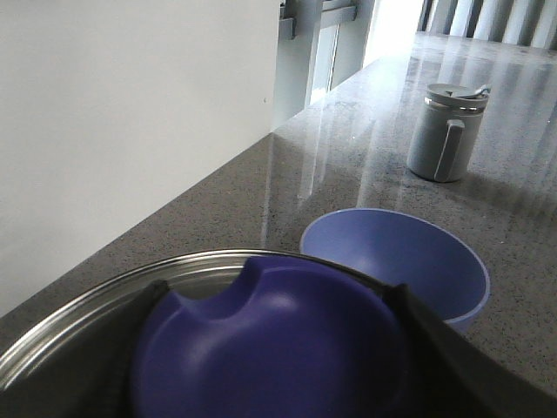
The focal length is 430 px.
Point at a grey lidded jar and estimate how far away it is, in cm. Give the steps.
Location: (444, 131)
Endpoints: (418, 120), (475, 138)
Apparent size = √((475 − 418)² + (138 − 120)²) = 60 px
Physical size ≈ 7.9 cm
Distance = focal length × physical size / apparent size = 430 × 7.9 / 60 = 56.6 cm
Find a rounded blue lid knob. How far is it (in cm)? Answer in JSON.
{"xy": [269, 348], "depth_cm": 9.0}
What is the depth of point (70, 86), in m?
0.328
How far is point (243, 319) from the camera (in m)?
0.093
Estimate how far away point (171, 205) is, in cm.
49.6
